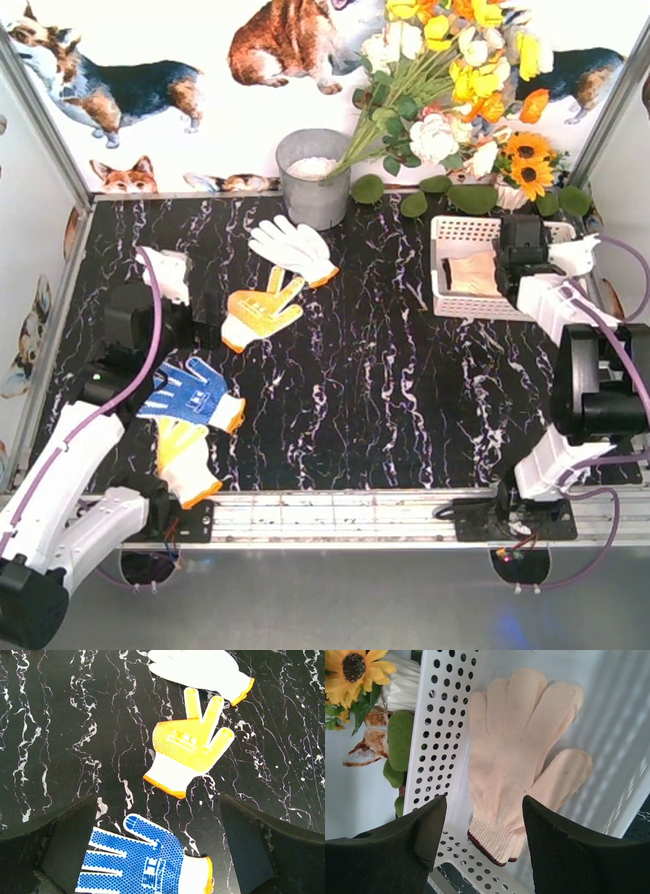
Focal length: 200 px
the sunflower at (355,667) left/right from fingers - Left by 16.2 centimetres
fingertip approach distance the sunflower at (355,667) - 17.6 centimetres
